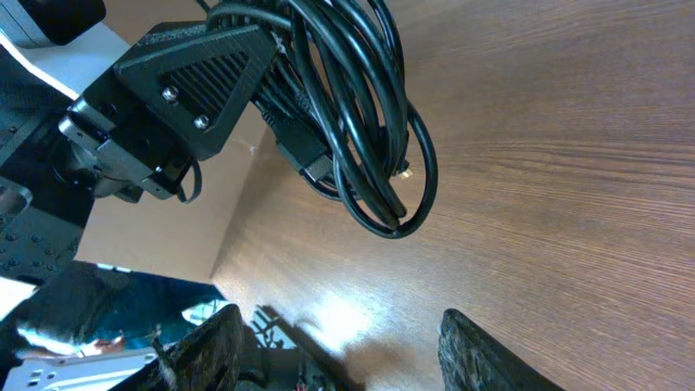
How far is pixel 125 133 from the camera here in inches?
6.97

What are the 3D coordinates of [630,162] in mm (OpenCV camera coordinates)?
(257, -29, 314)

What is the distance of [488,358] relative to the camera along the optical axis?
6.6 centimetres

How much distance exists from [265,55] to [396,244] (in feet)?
1.23

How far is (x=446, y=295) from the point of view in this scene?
1.348ft

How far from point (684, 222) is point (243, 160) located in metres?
0.93

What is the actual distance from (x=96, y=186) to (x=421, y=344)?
0.36 meters

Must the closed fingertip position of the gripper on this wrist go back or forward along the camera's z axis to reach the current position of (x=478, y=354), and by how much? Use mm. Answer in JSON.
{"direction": "back", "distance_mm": 26}

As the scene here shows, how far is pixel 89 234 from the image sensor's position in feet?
2.73

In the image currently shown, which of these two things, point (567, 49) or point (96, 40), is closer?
point (96, 40)

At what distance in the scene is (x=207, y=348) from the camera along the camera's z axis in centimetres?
7.1

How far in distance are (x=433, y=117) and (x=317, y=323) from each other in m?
0.37

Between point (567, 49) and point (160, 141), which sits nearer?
point (160, 141)

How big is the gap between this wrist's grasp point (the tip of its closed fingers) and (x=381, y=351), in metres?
0.40

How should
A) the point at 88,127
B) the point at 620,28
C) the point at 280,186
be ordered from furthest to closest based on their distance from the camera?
the point at 280,186
the point at 620,28
the point at 88,127

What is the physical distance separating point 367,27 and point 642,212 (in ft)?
1.00

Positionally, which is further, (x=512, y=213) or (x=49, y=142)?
(x=512, y=213)

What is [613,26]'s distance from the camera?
366 mm

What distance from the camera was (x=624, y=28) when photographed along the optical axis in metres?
0.36

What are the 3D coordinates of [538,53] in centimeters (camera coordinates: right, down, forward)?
(23.5, -17.1, 42.5)

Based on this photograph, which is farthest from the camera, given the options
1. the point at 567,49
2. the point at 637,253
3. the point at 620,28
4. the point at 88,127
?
the point at 567,49

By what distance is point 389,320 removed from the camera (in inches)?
18.25

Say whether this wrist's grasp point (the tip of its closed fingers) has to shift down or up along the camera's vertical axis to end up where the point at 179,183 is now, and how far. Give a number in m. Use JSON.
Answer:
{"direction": "up", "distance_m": 0.042}

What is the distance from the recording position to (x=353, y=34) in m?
0.13

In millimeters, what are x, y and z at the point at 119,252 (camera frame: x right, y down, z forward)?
(-559, 144, 872)

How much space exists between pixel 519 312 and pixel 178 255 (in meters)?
0.87

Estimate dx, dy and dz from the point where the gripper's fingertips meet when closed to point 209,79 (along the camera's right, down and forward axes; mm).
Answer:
(-68, -93, 82)
